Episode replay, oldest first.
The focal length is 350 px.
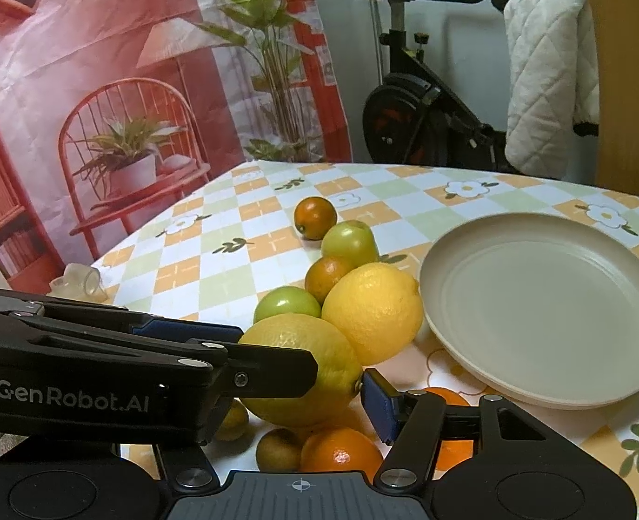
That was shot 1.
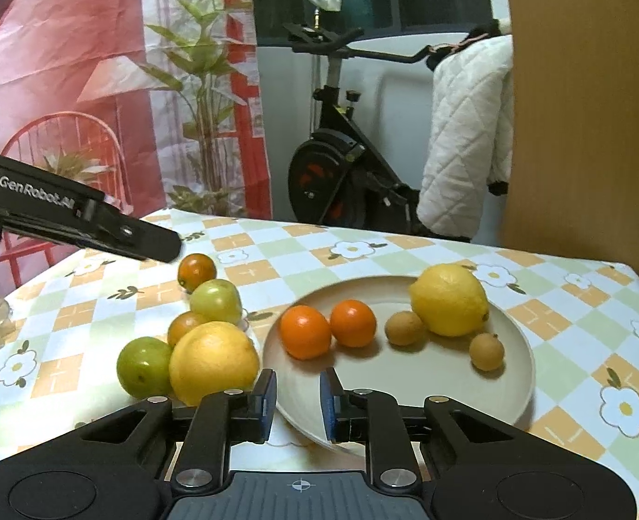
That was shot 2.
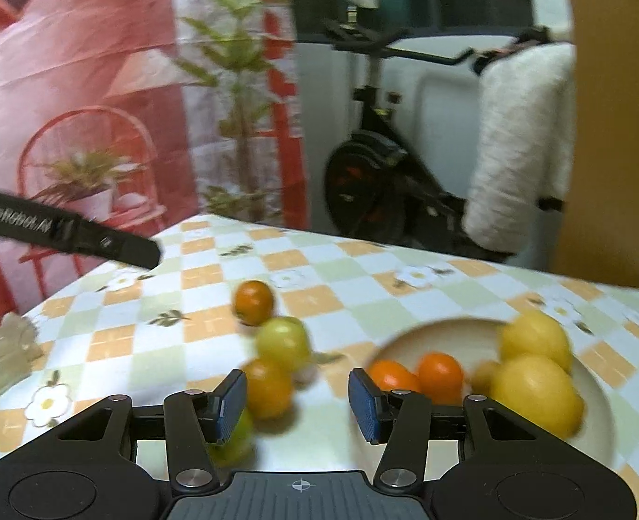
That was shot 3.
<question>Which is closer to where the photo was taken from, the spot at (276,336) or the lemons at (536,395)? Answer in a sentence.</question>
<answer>From the camera's viewpoint, the closer of the spot at (276,336) and the lemons at (536,395) is the lemons at (536,395).</answer>
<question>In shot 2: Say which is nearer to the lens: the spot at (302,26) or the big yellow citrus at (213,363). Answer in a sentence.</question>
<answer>In the comparison between the spot at (302,26) and the big yellow citrus at (213,363), the closer to the camera is the big yellow citrus at (213,363).</answer>
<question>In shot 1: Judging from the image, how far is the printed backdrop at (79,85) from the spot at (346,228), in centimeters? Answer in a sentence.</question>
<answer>From the printed backdrop at (79,85) to the spot at (346,228) it is 89.6 cm.</answer>
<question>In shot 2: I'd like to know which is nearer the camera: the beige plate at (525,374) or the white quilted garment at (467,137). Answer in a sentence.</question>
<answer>For the beige plate at (525,374) versus the white quilted garment at (467,137), closer to the camera is the beige plate.</answer>
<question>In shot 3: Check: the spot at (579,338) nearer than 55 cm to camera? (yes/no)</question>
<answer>yes</answer>
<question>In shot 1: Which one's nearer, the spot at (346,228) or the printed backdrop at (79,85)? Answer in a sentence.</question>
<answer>Weighing the spot at (346,228) against the printed backdrop at (79,85) for camera distance, the nearer is the spot at (346,228).</answer>
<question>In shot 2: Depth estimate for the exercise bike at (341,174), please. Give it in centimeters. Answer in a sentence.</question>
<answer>In camera coordinates, the exercise bike at (341,174) has a depth of 124.9 cm.</answer>
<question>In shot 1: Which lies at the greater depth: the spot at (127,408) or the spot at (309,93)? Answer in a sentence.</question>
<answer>From the camera's viewpoint, the farther of the spot at (127,408) and the spot at (309,93) is the spot at (309,93).</answer>
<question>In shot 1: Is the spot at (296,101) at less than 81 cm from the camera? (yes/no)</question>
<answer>no</answer>
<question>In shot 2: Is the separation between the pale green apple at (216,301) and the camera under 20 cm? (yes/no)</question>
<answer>no</answer>
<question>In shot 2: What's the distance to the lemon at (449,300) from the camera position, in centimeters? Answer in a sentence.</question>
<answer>The lemon at (449,300) lies at roughly 24.2 cm from the camera.</answer>
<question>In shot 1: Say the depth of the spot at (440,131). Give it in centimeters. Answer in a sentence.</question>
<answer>The distance between the lens and the spot at (440,131) is 111.0 cm.</answer>
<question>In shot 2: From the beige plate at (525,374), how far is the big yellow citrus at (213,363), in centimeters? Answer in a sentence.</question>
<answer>A string stretched from the beige plate at (525,374) to the big yellow citrus at (213,363) would measure 20.1 cm.</answer>
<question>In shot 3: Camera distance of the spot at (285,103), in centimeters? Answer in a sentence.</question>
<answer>The scene depth at the spot at (285,103) is 105.0 cm.</answer>
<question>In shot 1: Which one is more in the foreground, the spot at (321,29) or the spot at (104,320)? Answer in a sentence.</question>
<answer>Out of the spot at (321,29) and the spot at (104,320), closest to the camera is the spot at (104,320).</answer>
